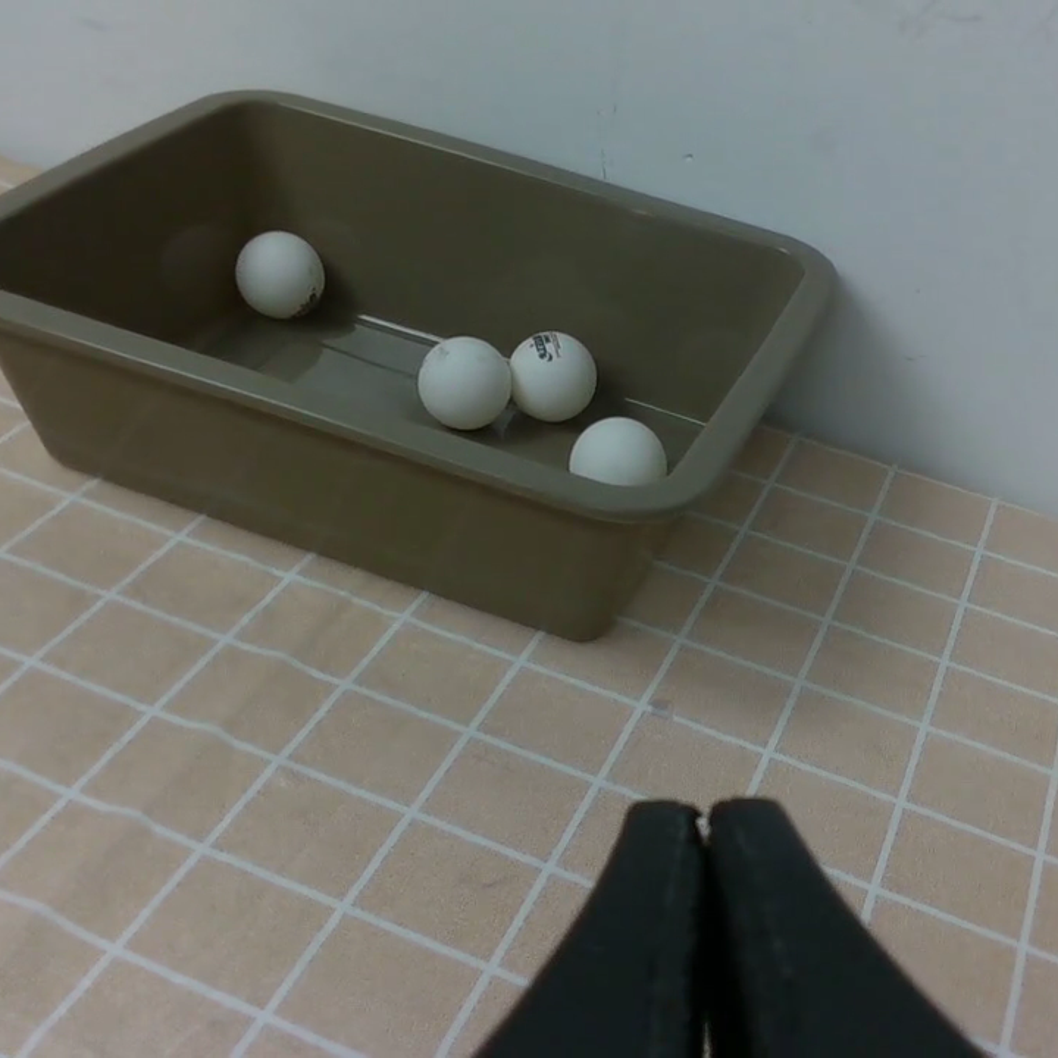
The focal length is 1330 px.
(1) Which is more likely to get stuck when fed through a small hole, the box seen at x=243, y=413 or the white ball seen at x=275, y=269?
Solution: the box
(2) If you push the white ball toward the centre of the photo, on which side of it are you, left or right?
Solution: left
(3) Suppose another picture is butted against this photo's right edge. Is the white ball nearer that shared border than the opposite edge?
Solution: no
